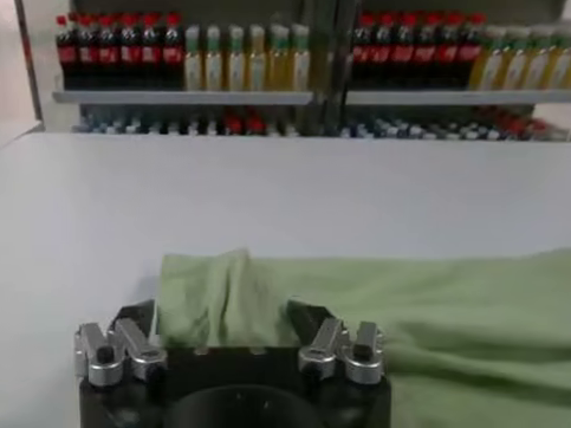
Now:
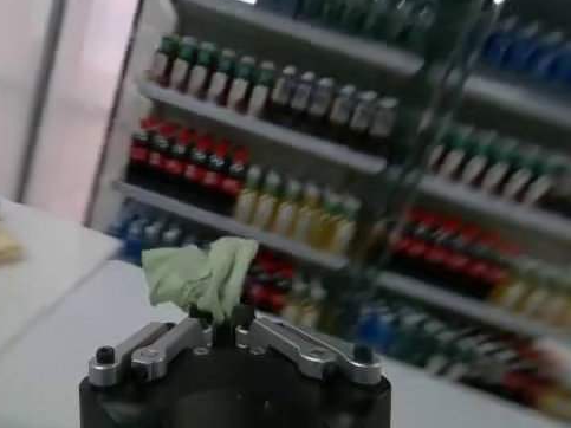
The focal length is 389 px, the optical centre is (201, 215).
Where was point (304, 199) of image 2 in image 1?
[251, 43]
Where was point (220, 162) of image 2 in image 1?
[152, 34]
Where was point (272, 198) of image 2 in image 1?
[217, 53]
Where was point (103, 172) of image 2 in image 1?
[38, 88]
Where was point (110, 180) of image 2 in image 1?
[52, 94]
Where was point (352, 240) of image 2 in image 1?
[311, 71]
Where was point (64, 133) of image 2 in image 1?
[0, 70]
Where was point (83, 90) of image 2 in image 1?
out of view
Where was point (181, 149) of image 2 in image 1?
[108, 34]
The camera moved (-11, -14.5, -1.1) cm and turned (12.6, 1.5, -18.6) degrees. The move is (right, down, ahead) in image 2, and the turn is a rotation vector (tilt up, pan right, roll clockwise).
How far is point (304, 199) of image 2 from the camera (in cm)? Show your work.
Same point in image 1: (251, 43)
Lens distortion: small
Without the rotation = (251, 43) rotated by (-12.6, -1.5, 18.6) degrees = (274, 158)
Parallax in y = 158 - 199 = -41 px
Pixels from centre = 158 - 215 = -57 px
Depth = (focal length * move down - pixels from centre * move ahead) / parallax = (389 * (-14.5) - (-57) * (-1.1)) / (-41) = (-5640.5 - 62.7) / (-41) = -5703.2 / (-41) = 139.1 cm
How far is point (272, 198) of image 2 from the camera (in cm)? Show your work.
Same point in image 1: (217, 53)
Lens distortion: small
Without the rotation = (217, 53) rotated by (-12.6, -1.5, 18.6) degrees = (241, 156)
Parallax in y = 156 - 198 = -42 px
Pixels from centre = 156 - 215 = -59 px
Depth = (focal length * move down - pixels from centre * move ahead) / parallax = (389 * (-14.5) - (-59) * (-1.1)) / (-42) = (-5640.5 - 64.9) / (-42) = -5705.4 / (-42) = 135.8 cm
